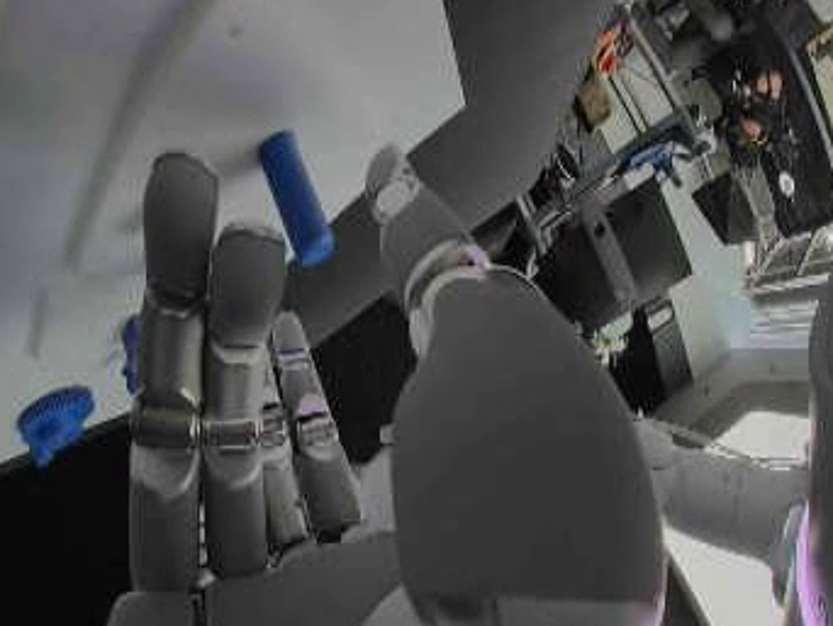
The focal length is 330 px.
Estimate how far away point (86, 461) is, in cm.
50.1
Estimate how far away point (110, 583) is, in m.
0.458
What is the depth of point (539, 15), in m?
0.133
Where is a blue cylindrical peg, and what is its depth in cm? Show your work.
Location: (298, 196)
Endpoints: (274, 136), (320, 264)
Size in the image = √((320 − 274)² + (264 − 136)²) = 136 px
Physical size ≈ 4.6 cm
Depth = focal length × physical size ÷ size in the image = 330 × 4.6 ÷ 136 = 11.2 cm
